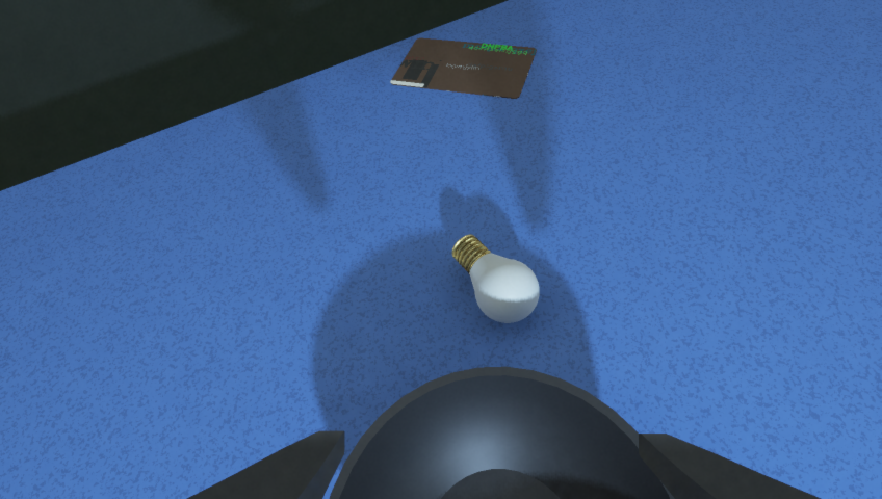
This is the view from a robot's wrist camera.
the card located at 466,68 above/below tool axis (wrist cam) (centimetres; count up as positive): +17
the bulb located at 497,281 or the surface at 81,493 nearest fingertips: bulb located at 497,281
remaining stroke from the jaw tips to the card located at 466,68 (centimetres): 19
